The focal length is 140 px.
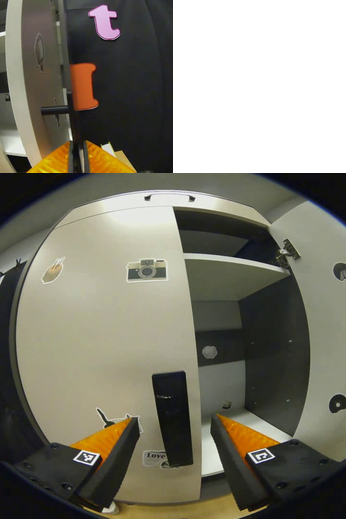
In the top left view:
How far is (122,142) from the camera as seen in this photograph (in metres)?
0.514

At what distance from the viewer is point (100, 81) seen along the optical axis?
488mm

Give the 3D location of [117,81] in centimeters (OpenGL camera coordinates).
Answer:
(11.2, 1.9, -49.6)

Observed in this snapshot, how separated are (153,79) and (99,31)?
0.306 meters

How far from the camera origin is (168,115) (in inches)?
20.00

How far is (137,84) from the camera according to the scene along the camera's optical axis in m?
0.505

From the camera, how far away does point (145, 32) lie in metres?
0.503

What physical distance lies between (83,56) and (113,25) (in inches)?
7.59

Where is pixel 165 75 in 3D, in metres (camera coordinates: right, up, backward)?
(0.335, 0.048, -0.512)

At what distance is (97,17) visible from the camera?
47.4 centimetres

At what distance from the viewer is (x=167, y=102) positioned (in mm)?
515

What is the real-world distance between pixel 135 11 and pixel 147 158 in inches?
30.25

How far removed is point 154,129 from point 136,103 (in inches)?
6.81

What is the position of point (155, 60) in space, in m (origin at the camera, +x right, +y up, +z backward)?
(0.287, 0.116, -0.512)

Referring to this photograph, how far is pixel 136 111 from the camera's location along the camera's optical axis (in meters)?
0.511

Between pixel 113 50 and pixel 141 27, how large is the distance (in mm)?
191

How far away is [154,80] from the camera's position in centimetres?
51.4

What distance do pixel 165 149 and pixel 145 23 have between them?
651mm
